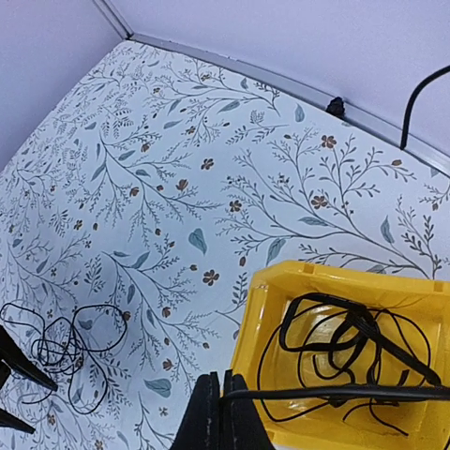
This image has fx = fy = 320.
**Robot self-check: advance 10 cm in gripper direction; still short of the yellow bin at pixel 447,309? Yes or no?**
no

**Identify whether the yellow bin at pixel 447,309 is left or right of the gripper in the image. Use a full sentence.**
Horizontally, the yellow bin at pixel 447,309 is offset from the gripper to the right.

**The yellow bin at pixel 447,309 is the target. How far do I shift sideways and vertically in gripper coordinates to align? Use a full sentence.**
To line the gripper up with the yellow bin at pixel 447,309 in its own frame, it should move 16.5 cm to the right and 4.7 cm down.

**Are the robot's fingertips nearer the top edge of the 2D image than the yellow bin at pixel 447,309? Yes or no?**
No.

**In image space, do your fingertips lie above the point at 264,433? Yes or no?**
Yes.

